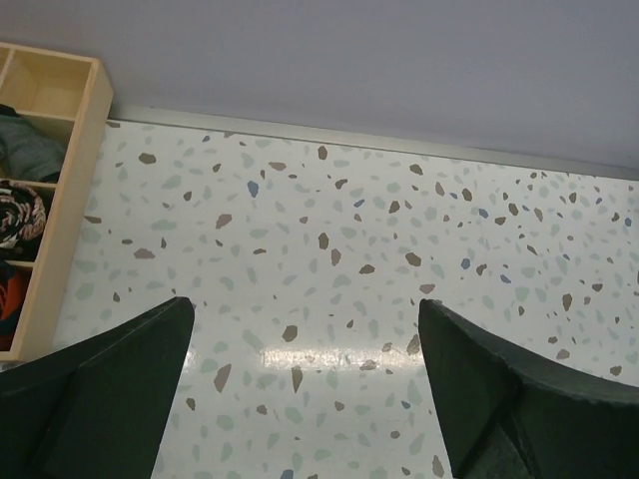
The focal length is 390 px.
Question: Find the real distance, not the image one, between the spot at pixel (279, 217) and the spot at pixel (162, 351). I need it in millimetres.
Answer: roughly 340 mm

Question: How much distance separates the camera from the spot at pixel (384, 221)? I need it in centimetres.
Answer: Looks like 48.3 cm.

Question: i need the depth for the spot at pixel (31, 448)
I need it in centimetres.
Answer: About 6.6 cm.

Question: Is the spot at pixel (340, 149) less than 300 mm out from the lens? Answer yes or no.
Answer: No

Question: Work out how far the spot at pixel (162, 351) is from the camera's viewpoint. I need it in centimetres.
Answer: It's about 11.9 cm away.

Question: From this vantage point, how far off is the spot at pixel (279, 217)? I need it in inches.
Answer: Depth: 17.8 in.

